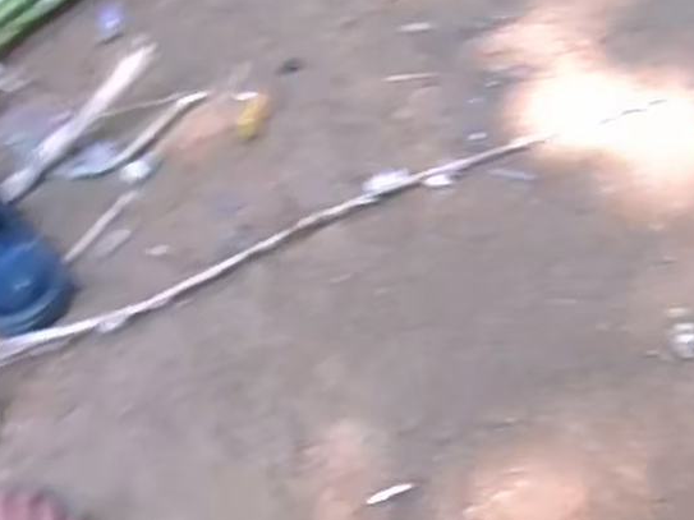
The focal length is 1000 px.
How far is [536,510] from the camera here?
765 mm

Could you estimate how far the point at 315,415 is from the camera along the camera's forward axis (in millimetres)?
821

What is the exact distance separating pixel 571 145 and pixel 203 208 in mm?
361

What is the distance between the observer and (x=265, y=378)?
0.841 meters

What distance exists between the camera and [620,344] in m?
0.842

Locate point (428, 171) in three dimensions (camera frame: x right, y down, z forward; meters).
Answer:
(0.078, -0.084, 0.950)

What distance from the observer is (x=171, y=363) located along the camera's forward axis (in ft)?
2.785

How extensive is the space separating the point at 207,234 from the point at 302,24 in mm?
282

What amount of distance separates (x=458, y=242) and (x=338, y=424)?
20.7cm

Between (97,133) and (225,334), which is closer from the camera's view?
(225,334)

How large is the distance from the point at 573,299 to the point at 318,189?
267mm

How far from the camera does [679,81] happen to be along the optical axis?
1.020m

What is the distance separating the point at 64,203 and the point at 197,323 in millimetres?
192

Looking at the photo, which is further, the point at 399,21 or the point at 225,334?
the point at 399,21

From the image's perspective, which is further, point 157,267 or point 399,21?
point 399,21

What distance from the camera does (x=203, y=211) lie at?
961 mm

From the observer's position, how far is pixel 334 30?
3.546 feet

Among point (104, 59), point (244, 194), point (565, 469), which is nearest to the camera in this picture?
point (565, 469)

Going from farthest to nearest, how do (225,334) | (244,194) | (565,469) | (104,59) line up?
1. (104,59)
2. (244,194)
3. (225,334)
4. (565,469)

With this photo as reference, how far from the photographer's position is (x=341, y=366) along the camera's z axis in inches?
33.29

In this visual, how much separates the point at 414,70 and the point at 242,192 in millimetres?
228

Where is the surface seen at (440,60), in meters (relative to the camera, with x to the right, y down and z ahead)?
(0.097, -0.208, 1.036)

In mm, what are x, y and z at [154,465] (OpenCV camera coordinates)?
(-152, 162, 796)
